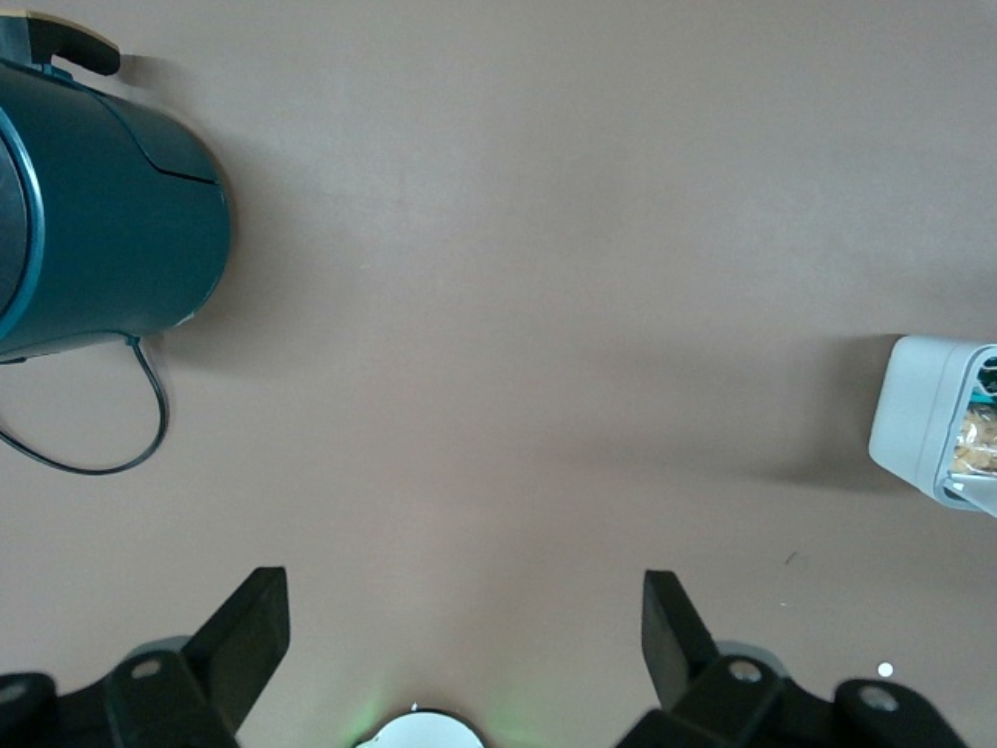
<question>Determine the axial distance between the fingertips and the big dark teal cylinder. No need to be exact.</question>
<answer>It's 30 centimetres.</answer>
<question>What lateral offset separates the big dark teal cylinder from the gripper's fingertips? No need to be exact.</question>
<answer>Approximately 28 centimetres to the left.</answer>
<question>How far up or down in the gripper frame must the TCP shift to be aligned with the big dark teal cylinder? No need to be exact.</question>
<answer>Jog 13 centimetres up.</answer>
